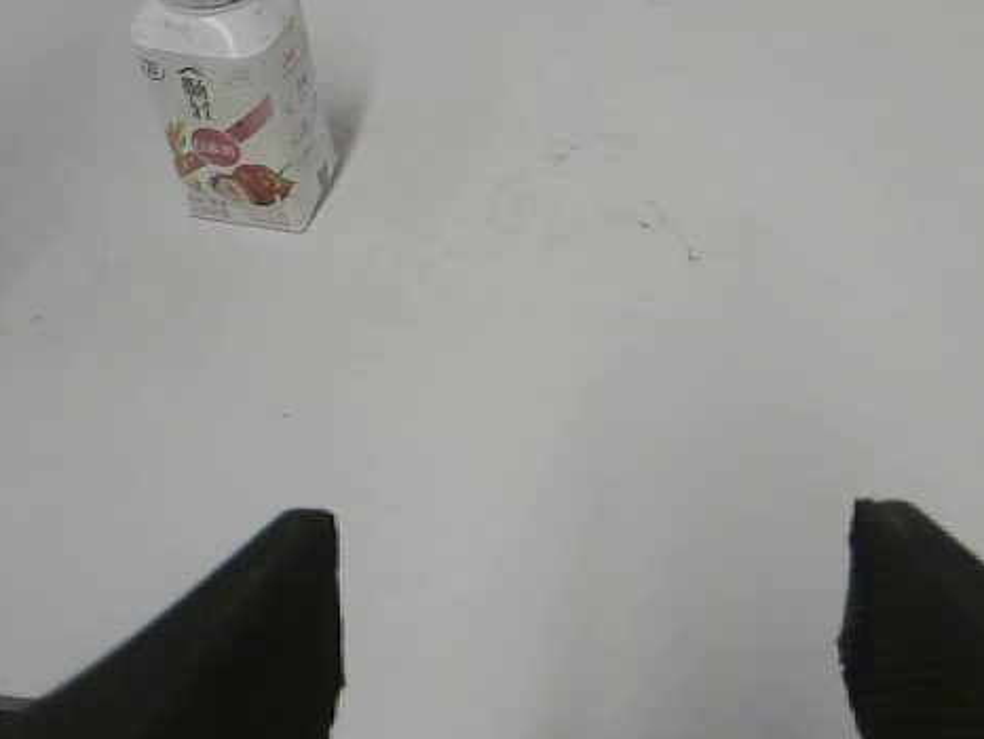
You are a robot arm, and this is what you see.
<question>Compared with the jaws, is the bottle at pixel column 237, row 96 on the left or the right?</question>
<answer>left</answer>
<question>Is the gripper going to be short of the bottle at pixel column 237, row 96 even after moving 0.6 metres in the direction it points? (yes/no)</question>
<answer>no</answer>
